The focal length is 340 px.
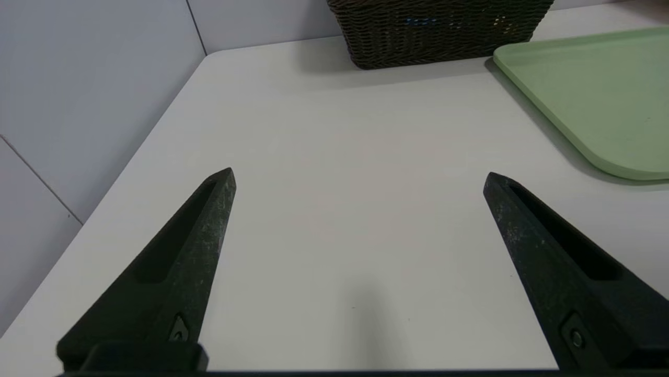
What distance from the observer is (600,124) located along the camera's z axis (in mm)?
302

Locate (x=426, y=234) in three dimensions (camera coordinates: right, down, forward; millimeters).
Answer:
(64, 31, 235)

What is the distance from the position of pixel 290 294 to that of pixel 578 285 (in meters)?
0.166

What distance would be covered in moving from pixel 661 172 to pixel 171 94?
53.6 centimetres

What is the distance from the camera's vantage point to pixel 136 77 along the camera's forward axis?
15.77 inches

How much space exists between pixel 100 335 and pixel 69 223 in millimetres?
295

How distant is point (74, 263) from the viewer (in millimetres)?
254

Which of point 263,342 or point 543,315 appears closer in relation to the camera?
point 543,315

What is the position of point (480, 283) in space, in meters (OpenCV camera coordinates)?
(0.088, 0.056, 0.203)

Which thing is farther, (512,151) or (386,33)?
(386,33)

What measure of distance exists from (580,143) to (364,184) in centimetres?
18.0

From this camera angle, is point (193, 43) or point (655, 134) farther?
point (193, 43)

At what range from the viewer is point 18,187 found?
24.7cm

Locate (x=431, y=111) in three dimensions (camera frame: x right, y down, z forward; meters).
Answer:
(0.104, -0.084, 0.357)

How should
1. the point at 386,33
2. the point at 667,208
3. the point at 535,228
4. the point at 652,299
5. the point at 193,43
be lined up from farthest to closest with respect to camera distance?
1. the point at 193,43
2. the point at 386,33
3. the point at 667,208
4. the point at 535,228
5. the point at 652,299

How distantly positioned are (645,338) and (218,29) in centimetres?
64.4

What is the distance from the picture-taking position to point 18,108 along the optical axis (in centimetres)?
25.2

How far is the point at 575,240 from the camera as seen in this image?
0.087 meters

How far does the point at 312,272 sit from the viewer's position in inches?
8.78

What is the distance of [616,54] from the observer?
403 mm

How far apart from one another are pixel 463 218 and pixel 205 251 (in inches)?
7.76

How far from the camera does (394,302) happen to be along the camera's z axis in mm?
200

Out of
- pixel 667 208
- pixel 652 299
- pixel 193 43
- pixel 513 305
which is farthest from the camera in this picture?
pixel 193 43
